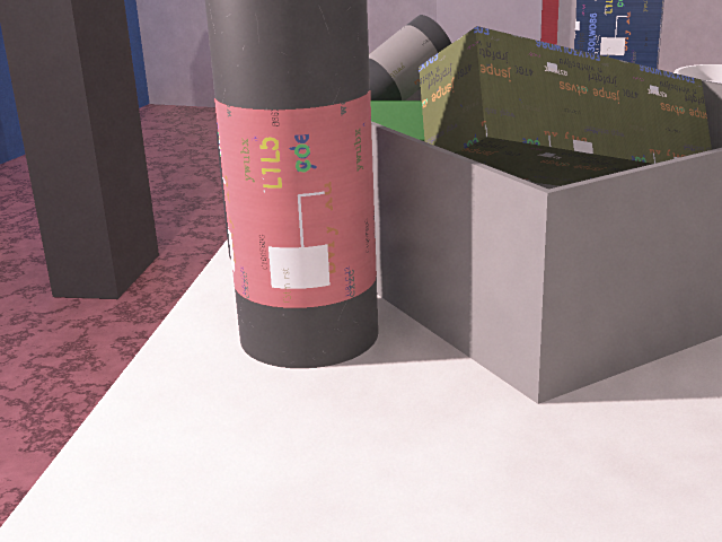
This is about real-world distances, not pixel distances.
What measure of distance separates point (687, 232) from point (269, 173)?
23.5 cm

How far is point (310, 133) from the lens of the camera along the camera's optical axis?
48.0cm

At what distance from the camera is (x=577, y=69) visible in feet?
1.94

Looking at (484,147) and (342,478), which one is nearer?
(342,478)

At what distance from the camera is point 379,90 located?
2.346 ft

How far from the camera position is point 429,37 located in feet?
2.38

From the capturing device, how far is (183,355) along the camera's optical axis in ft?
1.82

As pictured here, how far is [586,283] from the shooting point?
0.48 m

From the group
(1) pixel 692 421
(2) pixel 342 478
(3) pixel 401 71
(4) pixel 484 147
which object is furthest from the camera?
(3) pixel 401 71

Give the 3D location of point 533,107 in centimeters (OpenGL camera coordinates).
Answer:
(10.7, 10.2, -56.4)

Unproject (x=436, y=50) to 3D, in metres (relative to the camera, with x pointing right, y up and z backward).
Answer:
(0.060, 0.178, -0.728)

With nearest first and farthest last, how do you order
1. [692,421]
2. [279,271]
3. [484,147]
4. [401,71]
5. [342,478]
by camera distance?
[342,478], [692,421], [279,271], [484,147], [401,71]

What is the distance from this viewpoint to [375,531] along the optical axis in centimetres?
39.9

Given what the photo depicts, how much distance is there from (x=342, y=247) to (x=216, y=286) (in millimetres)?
168

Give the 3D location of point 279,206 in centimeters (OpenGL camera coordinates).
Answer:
(-4.5, 3.6, -49.5)

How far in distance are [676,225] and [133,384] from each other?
0.32 m

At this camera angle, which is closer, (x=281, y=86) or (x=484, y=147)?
(x=281, y=86)

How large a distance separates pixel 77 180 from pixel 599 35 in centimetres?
190.6

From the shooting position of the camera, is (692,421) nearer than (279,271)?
Yes

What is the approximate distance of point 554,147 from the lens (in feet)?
1.86

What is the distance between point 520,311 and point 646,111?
21.9cm

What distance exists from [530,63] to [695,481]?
27.8 centimetres

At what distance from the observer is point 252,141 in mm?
485
